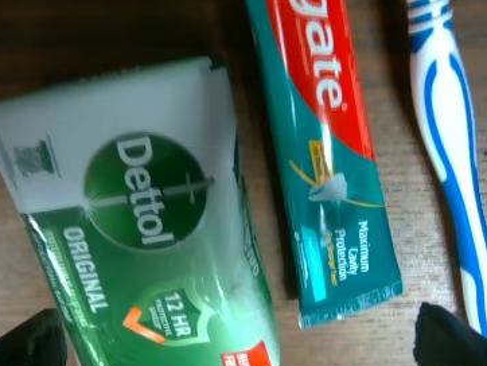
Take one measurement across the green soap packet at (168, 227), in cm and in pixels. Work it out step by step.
Physical size: about 5.0 cm
Edges: (38, 255), (248, 211)
Size in the image = sqrt((248 - 38)^2 + (255 - 211)^2) = 215 px
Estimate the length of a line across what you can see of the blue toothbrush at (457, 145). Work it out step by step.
Physical size: about 1.1 cm
Edges: (428, 152), (474, 142)
Size in the image = sqrt((474 - 428)^2 + (152 - 142)^2) = 47 px
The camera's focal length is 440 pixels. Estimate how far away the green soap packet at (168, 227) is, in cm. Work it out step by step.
Distance = focal length * physical size / size in the image = 440 * 5.0 / 215 = 10.2 cm
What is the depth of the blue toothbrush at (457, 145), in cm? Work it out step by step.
Distance = focal length * physical size / size in the image = 440 * 1.1 / 47 = 10.3 cm
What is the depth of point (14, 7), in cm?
11.1
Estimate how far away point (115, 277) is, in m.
0.10
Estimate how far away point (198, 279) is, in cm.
10.4
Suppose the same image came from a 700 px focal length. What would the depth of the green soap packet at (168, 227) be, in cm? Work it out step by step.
Distance = focal length * physical size / size in the image = 700 * 5.0 / 215 = 16.3 cm
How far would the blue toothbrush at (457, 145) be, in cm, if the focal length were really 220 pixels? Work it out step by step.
Distance = focal length * physical size / size in the image = 220 * 1.1 / 47 = 5.1 cm
